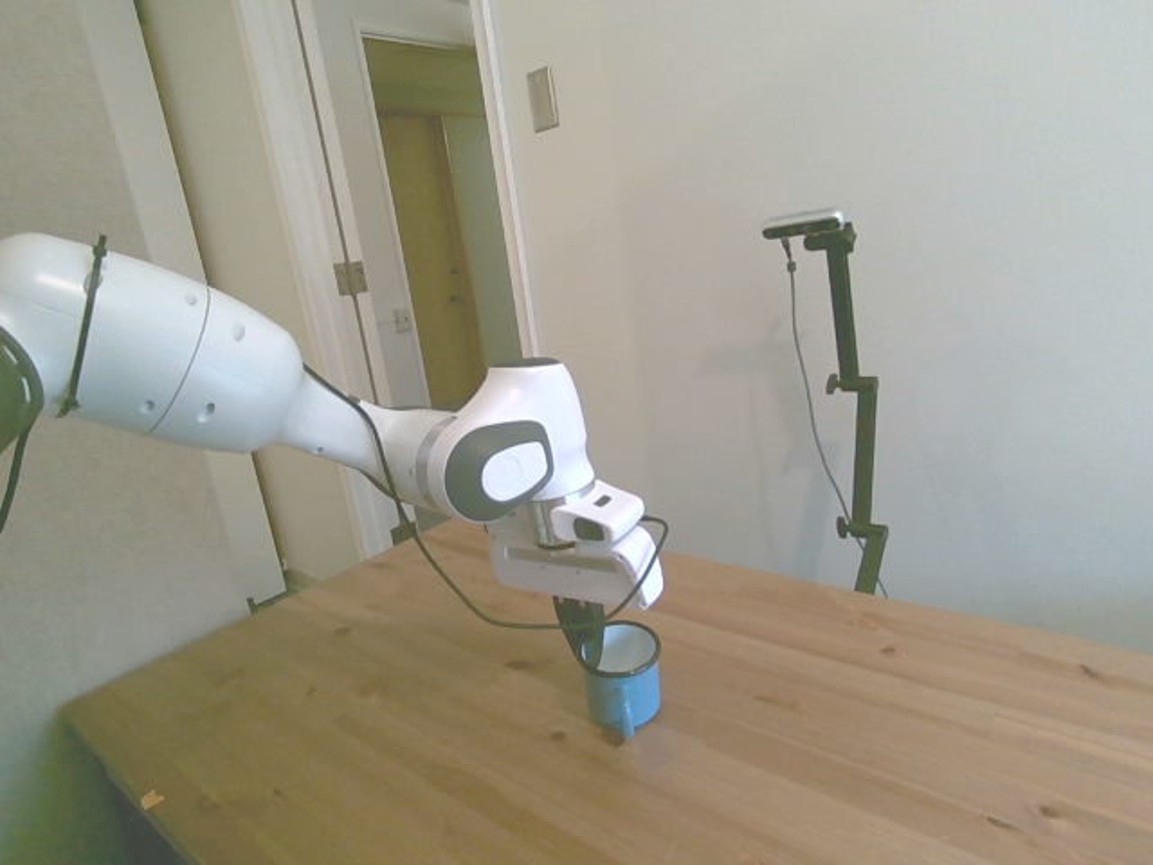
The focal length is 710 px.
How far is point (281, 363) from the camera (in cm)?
48.0
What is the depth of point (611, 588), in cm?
69.7
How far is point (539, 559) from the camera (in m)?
0.740
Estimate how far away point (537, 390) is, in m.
0.646
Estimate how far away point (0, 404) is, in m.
0.350
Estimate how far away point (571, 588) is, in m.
0.728
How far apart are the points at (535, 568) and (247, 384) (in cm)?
37.8
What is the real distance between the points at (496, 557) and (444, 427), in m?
0.212
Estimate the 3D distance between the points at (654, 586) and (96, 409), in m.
0.475
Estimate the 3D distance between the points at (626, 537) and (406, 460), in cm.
21.7
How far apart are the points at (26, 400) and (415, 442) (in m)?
0.304
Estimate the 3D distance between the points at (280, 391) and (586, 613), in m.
0.398
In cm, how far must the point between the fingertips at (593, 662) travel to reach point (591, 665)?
1.4
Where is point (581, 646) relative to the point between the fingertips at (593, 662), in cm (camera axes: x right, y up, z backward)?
-1.4, 2.2, 1.5
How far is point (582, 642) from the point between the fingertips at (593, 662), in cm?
3.2
